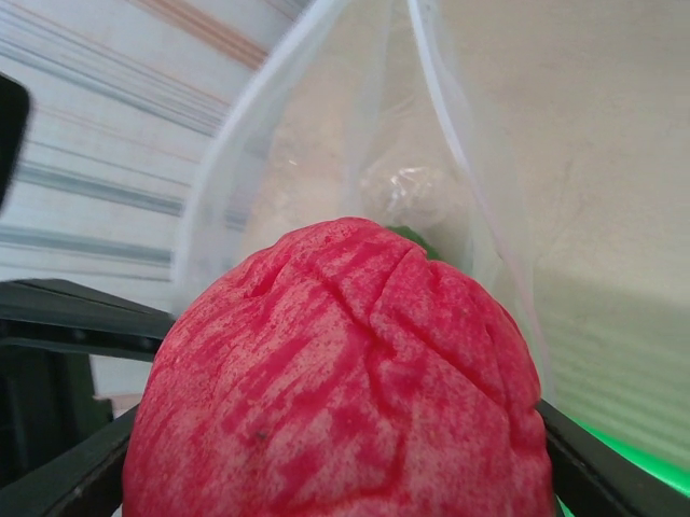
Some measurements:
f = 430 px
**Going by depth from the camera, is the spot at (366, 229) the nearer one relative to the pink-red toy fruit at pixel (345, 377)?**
No.

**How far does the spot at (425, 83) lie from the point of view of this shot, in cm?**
Maybe 40.6 cm.

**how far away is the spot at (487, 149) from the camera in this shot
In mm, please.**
Estimated at 359 mm.

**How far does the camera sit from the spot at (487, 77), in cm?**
36.7 cm.

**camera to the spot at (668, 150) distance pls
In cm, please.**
About 27.6 cm.

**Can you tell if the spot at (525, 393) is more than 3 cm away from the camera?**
Yes.

